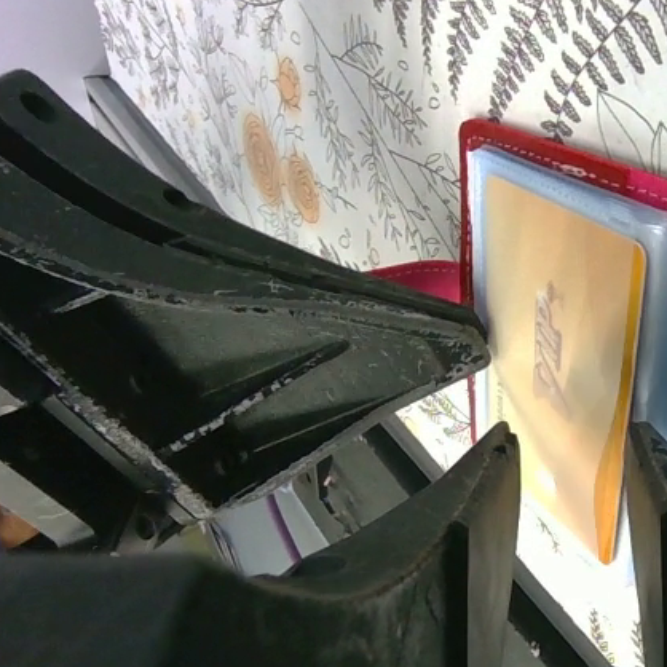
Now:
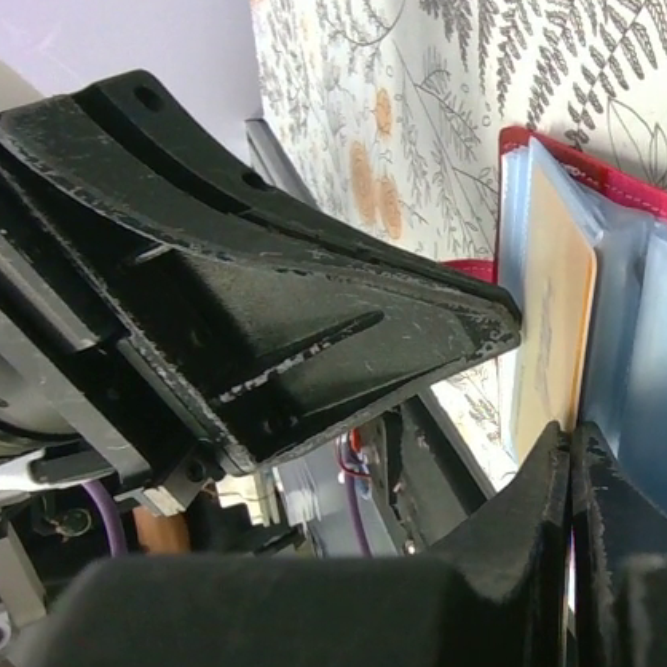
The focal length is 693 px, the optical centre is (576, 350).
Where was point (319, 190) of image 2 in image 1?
[201, 164]
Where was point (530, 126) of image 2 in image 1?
[494, 114]
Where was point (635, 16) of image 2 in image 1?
[634, 6]
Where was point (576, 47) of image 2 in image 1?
[555, 32]
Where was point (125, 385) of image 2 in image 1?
[46, 442]
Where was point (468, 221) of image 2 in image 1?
[412, 209]
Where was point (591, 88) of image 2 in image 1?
[575, 78]
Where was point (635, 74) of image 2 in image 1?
[633, 67]
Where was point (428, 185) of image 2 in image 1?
[355, 168]
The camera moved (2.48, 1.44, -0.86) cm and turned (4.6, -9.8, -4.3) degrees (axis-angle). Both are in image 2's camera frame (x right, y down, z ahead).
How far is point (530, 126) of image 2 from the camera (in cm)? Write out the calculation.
Match in image 1: (494, 114)
Lens distortion: small
Corrected for the turn = (494, 114) rotated by (-4.6, 9.8, 4.3) degrees = (629, 174)
Disparity in x = 629 - 530 = 99 px
Pixels from centre = 629 - 576 = 53 px
Depth = (focal length * move right - pixels from centre * move ahead) / disparity = (693 * 2.48 - 53 * (-0.86)) / 99 = (1718.64 - (-45.58)) / 99 = 1764.22 / 99 = 17.8 cm
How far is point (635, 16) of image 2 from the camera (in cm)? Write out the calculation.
Match in image 1: (634, 6)
Lens distortion: small
Corrected for the turn = (634, 6) rotated by (-4.6, 9.8, 4.3) degrees = (776, 73)
Disparity in x = 776 - 635 = 141 px
Pixels from centre = 776 - 576 = 200 px
Depth = (focal length * move right - pixels from centre * move ahead) / disparity = (693 * 2.48 - 200 * (-0.86)) / 141 = (1718.64 - (-172)) / 141 = 1890.64 / 141 = 13.4 cm
